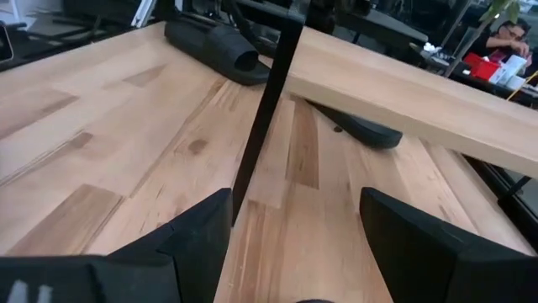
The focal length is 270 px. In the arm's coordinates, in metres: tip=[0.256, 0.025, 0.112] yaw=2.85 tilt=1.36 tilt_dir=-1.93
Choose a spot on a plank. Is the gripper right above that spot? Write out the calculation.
Plank: at (356, 81)
Going straight down, the gripper lands: below the picture
Error right in the picture ≈ 0.043 m
Error up in the picture ≈ 0.113 m
Picture right, in the arm's axes = (cos(yaw), sin(yaw)) = (cos(2.85), sin(2.85)) = (-0.958, 0.287)
Picture up, in the arm's axes = (-sin(yaw), cos(yaw)) = (-0.287, -0.958)
Move = error right · picture right + error up · picture up = 0.043 · (-0.958, 0.287) + 0.113 · (-0.287, -0.958) = (-0.074, -0.096) m
Goal = tip + move = (0.256, 0.025) + (-0.074, -0.096) = (0.182, -0.071) m
Length of the move = √((-0.074)² + (-0.096)²) = 0.121 m
Lined up (within 0.02 m)? 0.121 ≥ 0.02, so no
